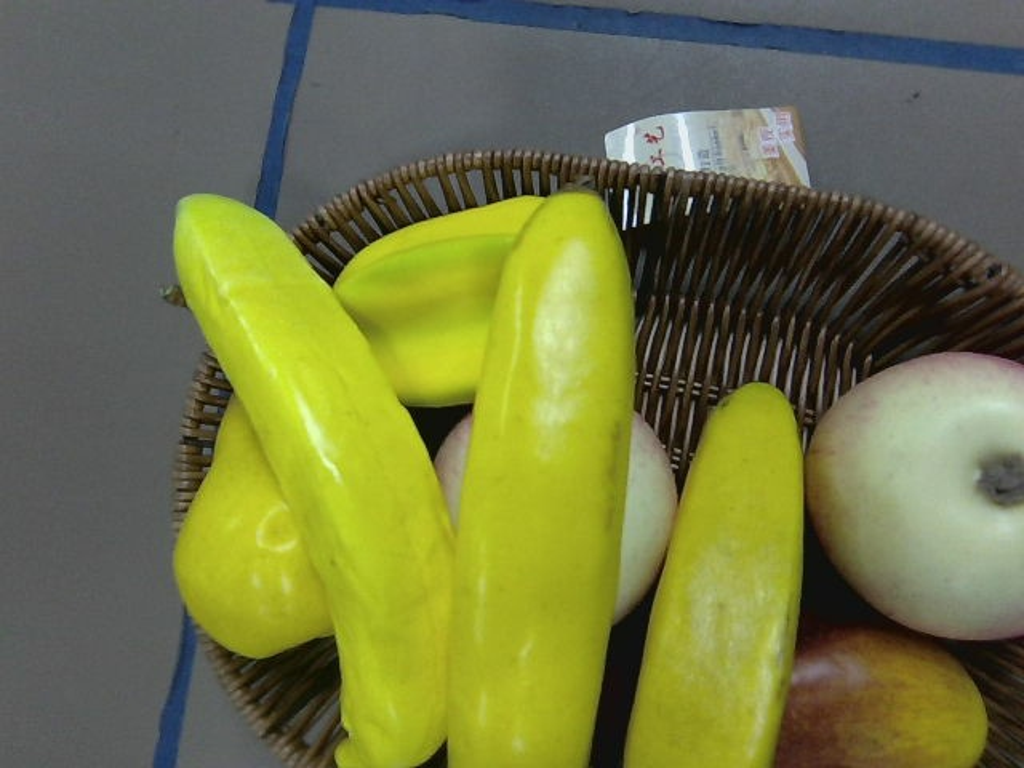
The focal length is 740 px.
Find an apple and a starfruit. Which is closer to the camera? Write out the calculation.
Apple: pixel (920, 488), depth ~ 19.1 cm
Starfruit: pixel (423, 304), depth ~ 22.2 cm
Compare the depths: 19.1 < 22.2
Closer to the camera: apple
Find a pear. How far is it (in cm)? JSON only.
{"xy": [240, 560], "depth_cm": 21.2}
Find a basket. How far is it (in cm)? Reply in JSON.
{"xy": [738, 256], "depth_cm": 25.4}
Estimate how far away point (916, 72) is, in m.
0.271
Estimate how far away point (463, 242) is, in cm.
21.5
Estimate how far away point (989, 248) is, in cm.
26.5
